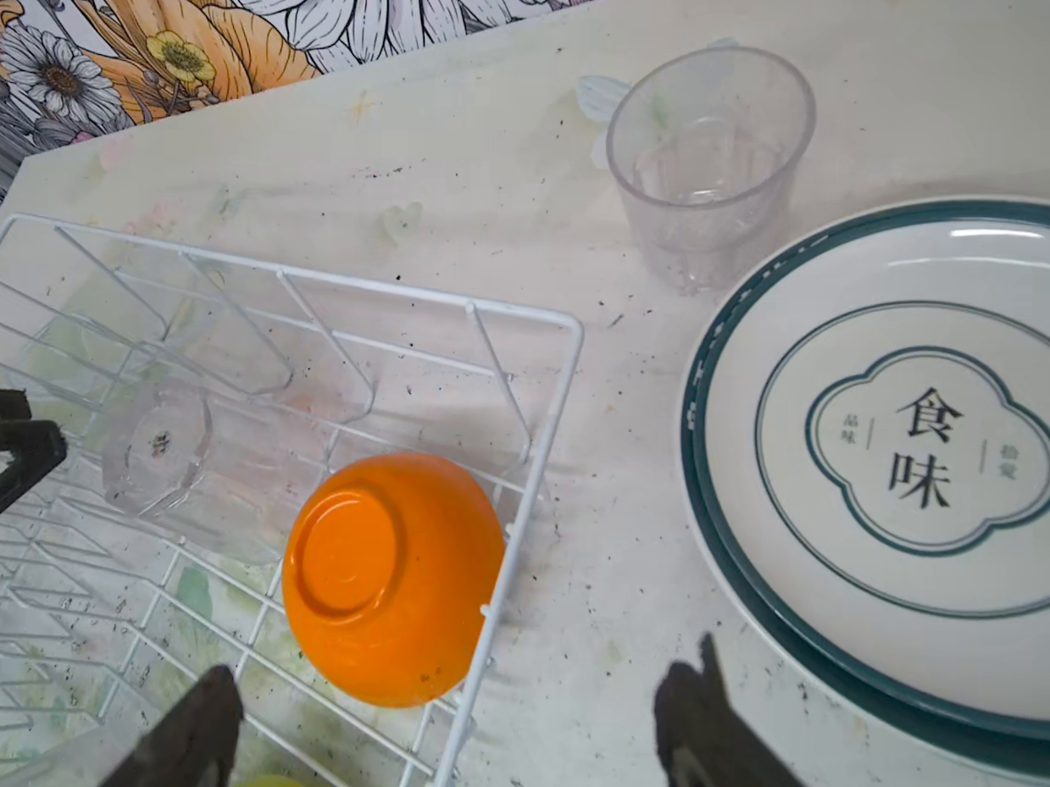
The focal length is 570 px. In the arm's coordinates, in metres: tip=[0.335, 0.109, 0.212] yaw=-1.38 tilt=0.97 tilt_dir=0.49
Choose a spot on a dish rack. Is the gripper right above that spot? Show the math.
Dish rack: pixel (81, 613)
Spot straight below the gripper: (616, 672)
Gap right in the image ≈ -0.362 m
Gap up in the image ≈ 0.035 m
Image right, in the arm's axes = (cos(yaw), sin(yaw)) = (cos(-1.38), sin(-1.38)) = (0.190, -0.982)
Image up, in the arm's axes = (-sin(yaw), cos(yaw)) = (0.982, 0.190)
Move = gap right × image right + gap up × image up = -0.362 × (0.190, -0.982) + 0.035 × (0.982, 0.190) = (-0.034, 0.362) m
Target = tip + move = (0.335, 0.109) + (-0.034, 0.362) = (0.301, 0.471) m
Length of the move = √((-0.034)² + 0.362²) = 0.364 m
Lined up (within 0.02 m)? 0.364 ≥ 0.02, so no
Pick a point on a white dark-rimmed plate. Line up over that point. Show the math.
White dark-rimmed plate: pixel (980, 401)
Spot straight below the gripper: (616, 672)
Gap right in the image ≈ 0.157 m
Gap up in the image ≈ 0.090 m
Image right, in the arm's axes = (cos(yaw), sin(yaw)) = (cos(-1.38), sin(-1.38)) = (0.190, -0.982)
Image up, in the arm's axes = (-sin(yaw), cos(yaw)) = (0.982, 0.190)
Move = gap right × image right + gap up × image up = 0.157 × (0.190, -0.982) + 0.090 × (0.982, 0.190) = (0.118, -0.137) m
Target = tip + move = (0.335, 0.109) + (0.118, -0.137) = (0.453, -0.028) m
Length of the move = √(0.118² + (-0.137)²) = 0.181 m
Lined up to begin with (within 0.02 m)? 0.181 ≥ 0.02, so no
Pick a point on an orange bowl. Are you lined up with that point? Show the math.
Orange bowl: pixel (391, 564)
Spot straight below the gripper: (616, 672)
Gap right in the image ≈ -0.077 m
Gap up in the image ≈ 0.039 m
Image right, in the arm's axes = (cos(yaw), sin(yaw)) = (cos(-1.38), sin(-1.38)) = (0.190, -0.982)
Image up, in the arm's axes = (-sin(yaw), cos(yaw)) = (0.982, 0.190)
Move = gap right × image right + gap up × image up = -0.077 × (0.190, -0.982) + 0.039 × (0.982, 0.190) = (0.024, 0.083) m
Target = tip + move = (0.335, 0.109) + (0.024, 0.083) = (0.359, 0.192) m
Length of the move = √(0.024² + 0.083²) = 0.086 m
Lined up (within 0.02 m)? 0.086 ≥ 0.02, so no
